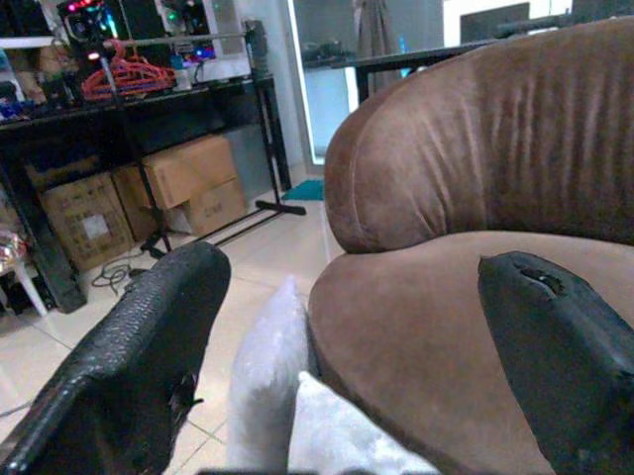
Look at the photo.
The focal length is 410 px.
- How far apart, point to point, are the point at (454, 346) and the point at (487, 119) in centimeters?
- Looks like 48.2 centimetres.
- Please verify whether the lens is less than 200 centimetres from the point at (496, 186). Reply YES or NO.
- YES
- Give the depth of the point at (310, 414) relative to the camera. In centimeters, please.
- That's 48.2 centimetres.
